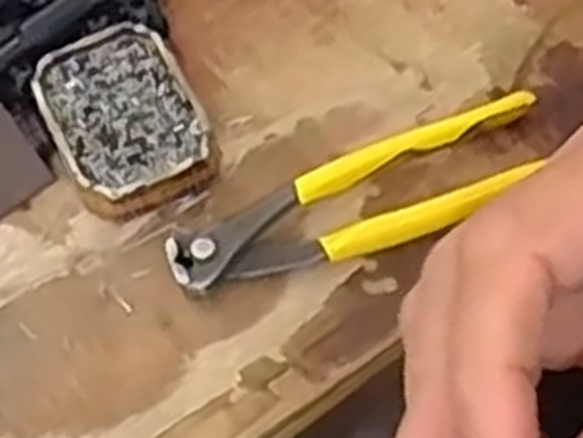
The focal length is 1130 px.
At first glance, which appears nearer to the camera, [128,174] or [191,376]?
[191,376]

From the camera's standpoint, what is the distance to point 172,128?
1.599 ft

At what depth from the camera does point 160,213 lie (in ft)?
1.566

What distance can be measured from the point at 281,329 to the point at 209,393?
0.124ft

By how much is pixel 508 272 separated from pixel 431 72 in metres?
0.315

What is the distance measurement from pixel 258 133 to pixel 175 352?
0.360 ft

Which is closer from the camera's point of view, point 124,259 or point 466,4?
point 124,259

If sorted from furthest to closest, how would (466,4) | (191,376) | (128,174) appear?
(466,4) > (128,174) > (191,376)

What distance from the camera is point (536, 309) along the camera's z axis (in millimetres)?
199

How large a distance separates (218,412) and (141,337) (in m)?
0.048

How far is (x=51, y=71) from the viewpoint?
19.87 inches

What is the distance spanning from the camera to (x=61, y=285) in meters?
0.461

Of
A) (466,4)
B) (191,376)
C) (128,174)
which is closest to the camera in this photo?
(191,376)

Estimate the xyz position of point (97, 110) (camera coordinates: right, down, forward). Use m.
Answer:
(-0.083, -0.046, 0.496)

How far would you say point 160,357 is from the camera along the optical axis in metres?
0.439

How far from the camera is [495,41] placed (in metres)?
0.509

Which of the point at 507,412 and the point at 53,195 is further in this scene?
the point at 53,195

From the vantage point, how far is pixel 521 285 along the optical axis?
0.197 m

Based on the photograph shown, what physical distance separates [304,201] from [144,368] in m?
0.093

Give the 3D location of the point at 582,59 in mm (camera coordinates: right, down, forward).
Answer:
(128, -70, 498)

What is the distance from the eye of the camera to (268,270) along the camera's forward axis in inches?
17.92

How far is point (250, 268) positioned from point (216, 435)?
7.3cm

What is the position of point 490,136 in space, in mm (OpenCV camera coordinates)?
(85, -35, 478)
